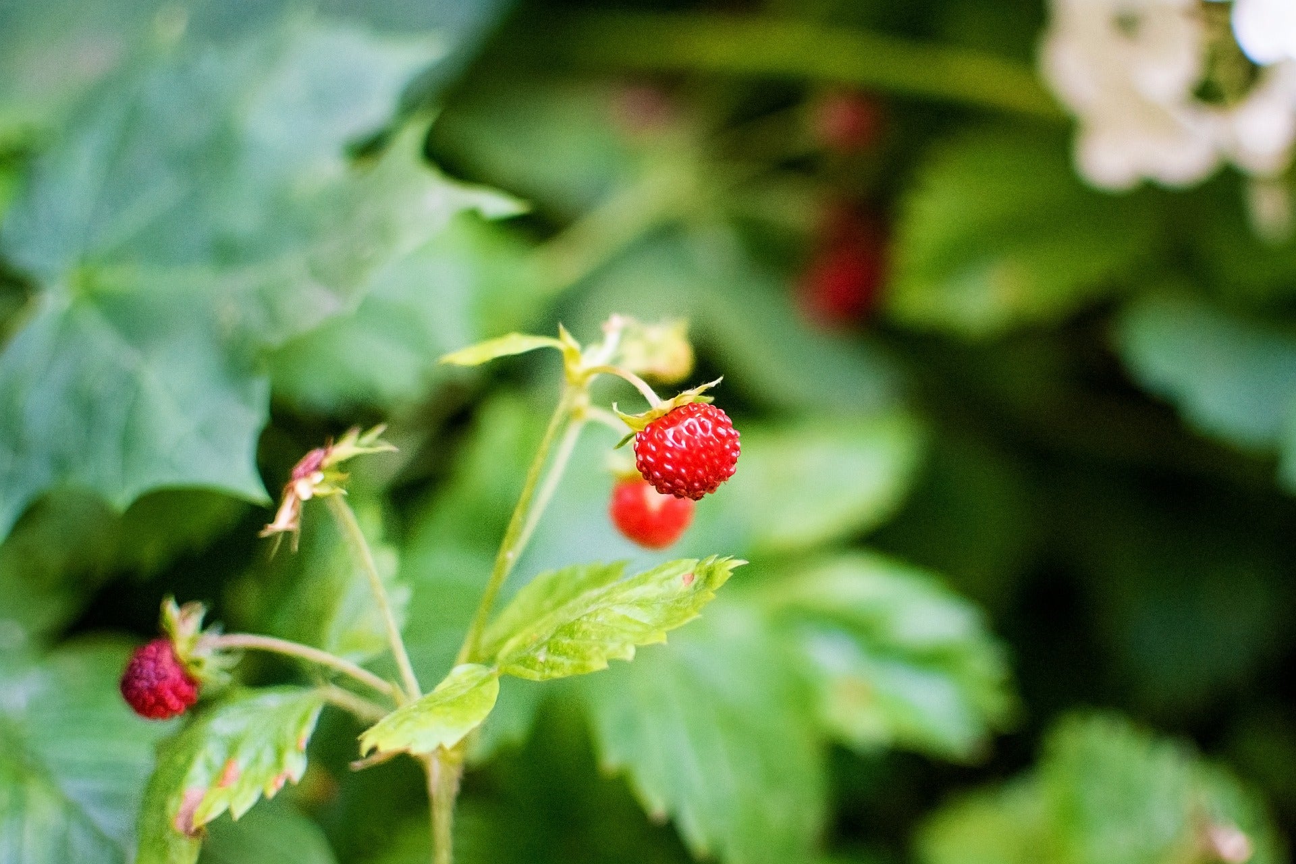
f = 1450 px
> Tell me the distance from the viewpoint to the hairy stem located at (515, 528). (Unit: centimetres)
14.4 cm
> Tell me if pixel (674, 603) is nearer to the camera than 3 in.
no
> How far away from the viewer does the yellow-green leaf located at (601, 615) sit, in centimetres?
13.9 cm
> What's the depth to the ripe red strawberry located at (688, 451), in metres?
0.134 m
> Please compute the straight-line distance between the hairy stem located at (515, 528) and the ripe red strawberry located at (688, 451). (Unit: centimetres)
2.1 cm
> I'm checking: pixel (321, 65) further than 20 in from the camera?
no
